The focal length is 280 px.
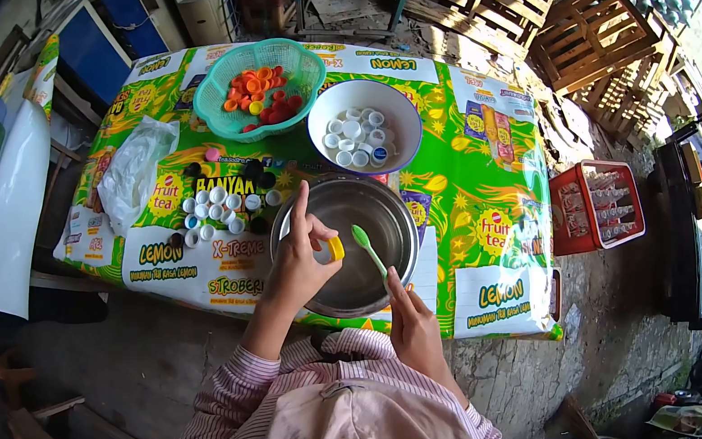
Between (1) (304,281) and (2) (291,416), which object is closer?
(2) (291,416)

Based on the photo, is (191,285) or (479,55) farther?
(479,55)

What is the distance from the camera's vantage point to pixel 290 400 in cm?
19.9

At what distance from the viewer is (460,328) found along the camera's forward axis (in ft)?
1.534

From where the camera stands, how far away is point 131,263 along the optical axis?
1.457 feet

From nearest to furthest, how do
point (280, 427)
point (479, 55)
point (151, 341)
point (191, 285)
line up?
point (280, 427) → point (191, 285) → point (151, 341) → point (479, 55)

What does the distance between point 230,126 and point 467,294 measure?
58.8cm

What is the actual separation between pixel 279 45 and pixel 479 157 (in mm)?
509

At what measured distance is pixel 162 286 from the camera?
44.5 cm

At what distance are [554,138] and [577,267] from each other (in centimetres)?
87.6

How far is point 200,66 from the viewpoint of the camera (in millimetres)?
580

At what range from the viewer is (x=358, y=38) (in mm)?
1617

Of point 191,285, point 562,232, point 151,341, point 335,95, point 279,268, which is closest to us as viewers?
point 279,268

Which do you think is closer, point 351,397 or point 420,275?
point 351,397

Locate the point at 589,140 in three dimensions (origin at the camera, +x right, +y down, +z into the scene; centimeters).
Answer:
(193.9, -69.7, 157.5)

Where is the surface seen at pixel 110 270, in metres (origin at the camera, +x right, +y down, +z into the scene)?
(-0.539, 0.101, 0.439)

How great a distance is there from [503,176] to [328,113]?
0.401 meters

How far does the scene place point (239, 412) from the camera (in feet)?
0.816

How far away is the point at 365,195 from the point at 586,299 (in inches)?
74.40

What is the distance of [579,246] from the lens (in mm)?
647

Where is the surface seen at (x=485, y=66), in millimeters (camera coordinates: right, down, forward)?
(963, -1127, 1622)

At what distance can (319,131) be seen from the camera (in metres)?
0.514

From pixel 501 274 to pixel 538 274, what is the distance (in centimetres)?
11.2
